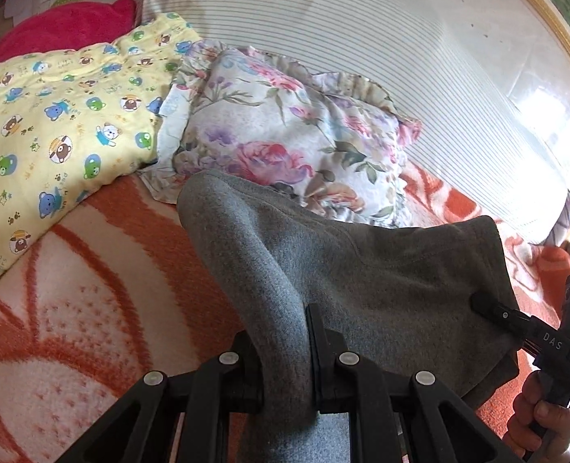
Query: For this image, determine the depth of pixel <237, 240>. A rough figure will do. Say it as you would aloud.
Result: Eleven centimetres
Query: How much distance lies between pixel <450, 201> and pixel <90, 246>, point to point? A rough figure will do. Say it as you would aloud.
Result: Seventy-one centimetres
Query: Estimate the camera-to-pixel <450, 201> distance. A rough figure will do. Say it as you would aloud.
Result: Fifty-three centimetres
